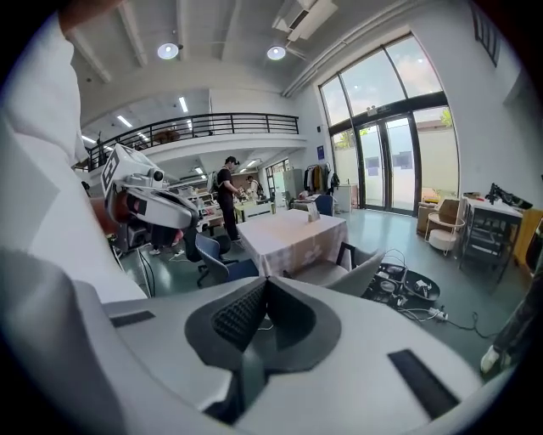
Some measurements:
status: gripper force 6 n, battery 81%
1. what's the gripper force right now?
6 n
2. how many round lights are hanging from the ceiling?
two
3. From point (x=293, y=110), how far is the chair at (x=353, y=273)?
around 632 cm
4. What depth would a depth sensor at the camera report for the chair at (x=353, y=273)?
around 39 cm
5. Point (x=274, y=141) is how far from the camera?
around 401 cm
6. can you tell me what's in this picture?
a wide fisheye view of a bright, high-ceilinged workspace with a cloth-covered table, chairs, people in the background, tall glass doors, and a gripper up close.
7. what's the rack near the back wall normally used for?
hanging clothes
